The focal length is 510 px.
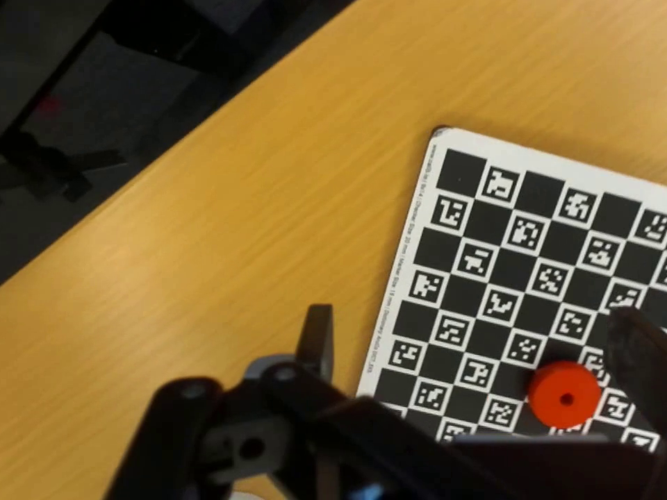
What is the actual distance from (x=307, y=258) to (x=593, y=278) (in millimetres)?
146

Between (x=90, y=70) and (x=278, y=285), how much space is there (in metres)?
0.705

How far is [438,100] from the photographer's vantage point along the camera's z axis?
0.243 m

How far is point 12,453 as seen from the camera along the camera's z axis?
297 mm

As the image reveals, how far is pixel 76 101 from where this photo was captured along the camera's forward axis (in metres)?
0.822

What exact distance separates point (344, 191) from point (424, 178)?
40mm

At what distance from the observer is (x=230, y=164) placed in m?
0.253

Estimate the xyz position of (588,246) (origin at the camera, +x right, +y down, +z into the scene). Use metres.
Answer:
(0.128, -0.002, 0.246)

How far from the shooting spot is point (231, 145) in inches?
9.86

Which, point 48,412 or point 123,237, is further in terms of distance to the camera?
point 48,412

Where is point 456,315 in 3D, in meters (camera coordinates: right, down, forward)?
(0.064, 0.034, 0.261)

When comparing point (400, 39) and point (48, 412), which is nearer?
point (400, 39)

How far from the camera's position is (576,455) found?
0.289 ft

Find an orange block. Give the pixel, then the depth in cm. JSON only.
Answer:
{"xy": [564, 395], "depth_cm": 26.0}

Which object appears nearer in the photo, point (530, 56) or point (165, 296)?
point (530, 56)

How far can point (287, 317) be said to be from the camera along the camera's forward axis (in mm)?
272

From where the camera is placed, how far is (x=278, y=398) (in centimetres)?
10.7

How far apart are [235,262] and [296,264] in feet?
0.102
